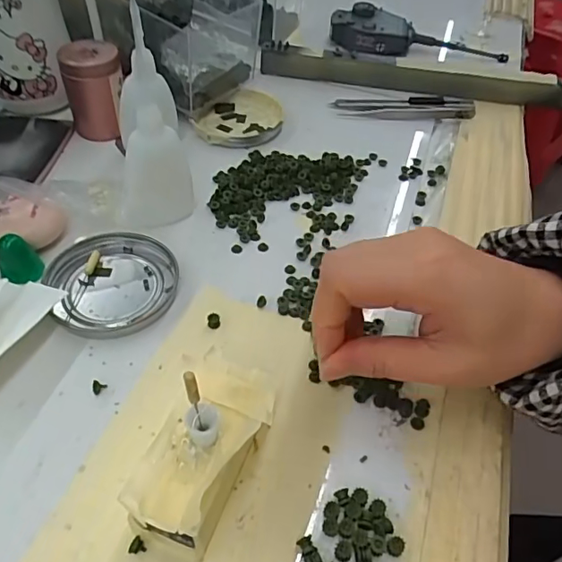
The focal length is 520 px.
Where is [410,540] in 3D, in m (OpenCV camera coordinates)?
(0.058, 0.117, 0.236)

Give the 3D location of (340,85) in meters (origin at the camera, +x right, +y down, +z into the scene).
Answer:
(0.058, -0.189, 0.507)

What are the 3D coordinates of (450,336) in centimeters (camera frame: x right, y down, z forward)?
(7.4, 2.4, 23.0)

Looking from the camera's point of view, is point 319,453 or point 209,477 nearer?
point 209,477

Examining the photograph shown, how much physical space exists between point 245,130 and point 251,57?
7.3 centimetres

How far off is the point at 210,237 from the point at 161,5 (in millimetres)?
286

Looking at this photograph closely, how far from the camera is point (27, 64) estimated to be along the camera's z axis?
16.26 inches

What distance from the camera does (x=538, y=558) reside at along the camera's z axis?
450 mm

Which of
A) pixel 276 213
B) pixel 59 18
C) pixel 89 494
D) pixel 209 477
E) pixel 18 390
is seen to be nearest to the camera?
pixel 209 477

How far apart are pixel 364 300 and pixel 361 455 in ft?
0.288

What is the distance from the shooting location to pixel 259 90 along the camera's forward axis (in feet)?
1.574

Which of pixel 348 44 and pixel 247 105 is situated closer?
pixel 247 105

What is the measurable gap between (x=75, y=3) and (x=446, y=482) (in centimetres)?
43.5

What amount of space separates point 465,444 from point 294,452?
3.46 inches

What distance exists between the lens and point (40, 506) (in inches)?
9.37

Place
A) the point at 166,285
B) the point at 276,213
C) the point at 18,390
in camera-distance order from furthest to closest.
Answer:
the point at 276,213
the point at 166,285
the point at 18,390

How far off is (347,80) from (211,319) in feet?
1.039

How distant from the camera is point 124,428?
0.265 metres

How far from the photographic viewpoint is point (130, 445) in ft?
0.848

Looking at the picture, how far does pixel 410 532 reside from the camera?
0.238 m

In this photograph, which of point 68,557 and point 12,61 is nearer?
point 68,557

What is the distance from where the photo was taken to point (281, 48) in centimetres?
50.1

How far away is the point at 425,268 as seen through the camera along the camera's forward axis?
0.218 metres
